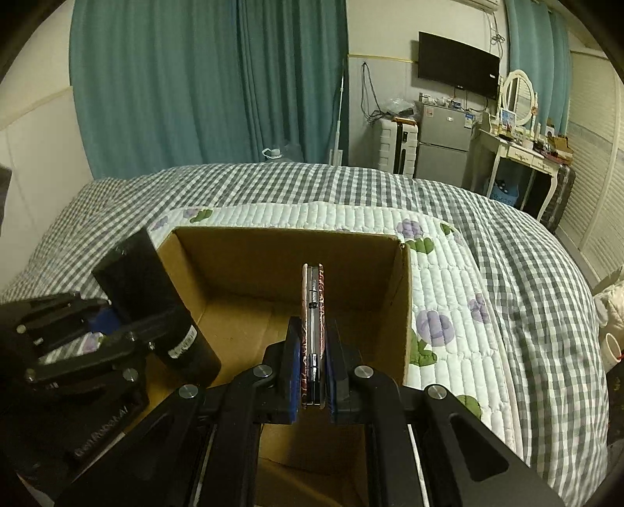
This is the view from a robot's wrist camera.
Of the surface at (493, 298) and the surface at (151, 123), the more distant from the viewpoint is the surface at (151, 123).
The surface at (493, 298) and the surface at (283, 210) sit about 13.5 inches from each other.
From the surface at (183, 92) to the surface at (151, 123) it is 12.4 inches.
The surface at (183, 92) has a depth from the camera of 40.8 inches.
